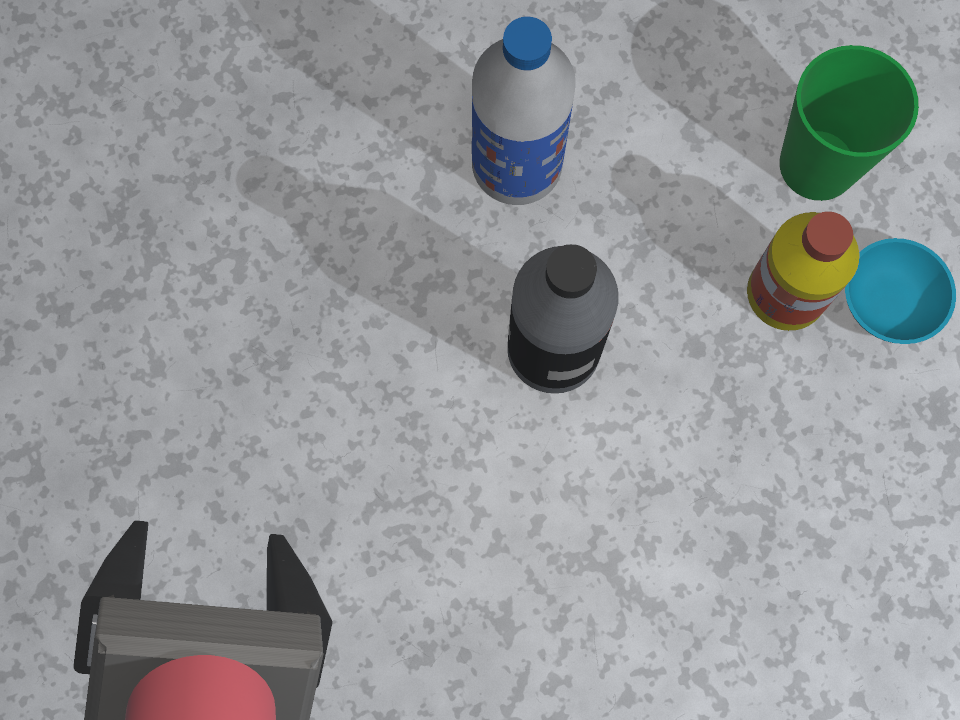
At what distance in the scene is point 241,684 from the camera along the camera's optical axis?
1.631 feet

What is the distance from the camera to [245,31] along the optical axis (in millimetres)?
1032

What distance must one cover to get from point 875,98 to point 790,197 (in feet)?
0.312

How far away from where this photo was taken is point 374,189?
3.274 ft

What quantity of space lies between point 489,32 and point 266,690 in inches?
25.64

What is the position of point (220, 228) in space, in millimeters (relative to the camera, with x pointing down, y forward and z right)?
(-97, 989, -191)

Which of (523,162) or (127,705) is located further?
(523,162)

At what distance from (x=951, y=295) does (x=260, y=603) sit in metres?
0.530

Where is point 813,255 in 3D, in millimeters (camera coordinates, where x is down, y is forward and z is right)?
(-68, 868, 216)

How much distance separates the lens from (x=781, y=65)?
1.028 metres

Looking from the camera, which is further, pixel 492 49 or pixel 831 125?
pixel 831 125

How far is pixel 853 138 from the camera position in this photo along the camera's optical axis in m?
0.994

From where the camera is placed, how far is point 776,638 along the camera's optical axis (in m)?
0.913

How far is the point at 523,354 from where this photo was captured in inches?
35.33

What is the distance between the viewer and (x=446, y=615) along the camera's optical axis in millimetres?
915

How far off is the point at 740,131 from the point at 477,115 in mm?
232

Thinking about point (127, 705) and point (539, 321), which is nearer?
point (127, 705)

